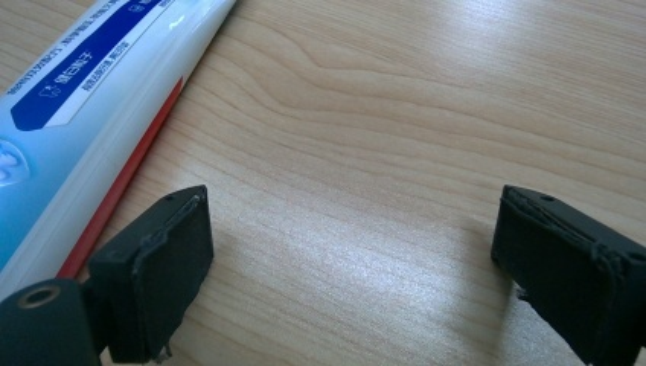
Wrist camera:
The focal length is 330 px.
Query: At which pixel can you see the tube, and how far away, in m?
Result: (83, 107), 0.09 m
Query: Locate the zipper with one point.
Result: no zipper in this image
